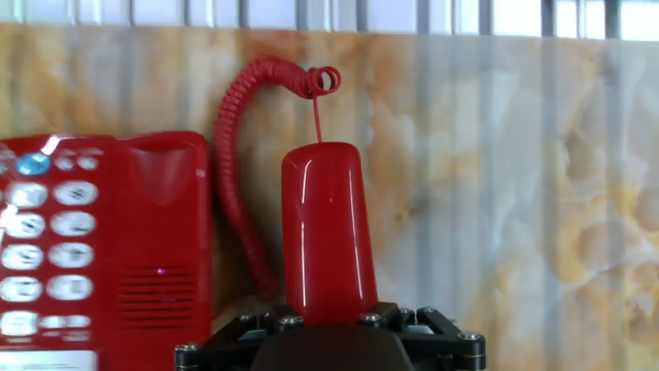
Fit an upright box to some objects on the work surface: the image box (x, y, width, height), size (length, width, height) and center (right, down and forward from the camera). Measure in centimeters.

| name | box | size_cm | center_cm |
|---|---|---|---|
| red coiled cord | [213, 58, 128, 240] | [14.7, 6.9, 3.5] | [-4.6, -0.9, 29.1] |

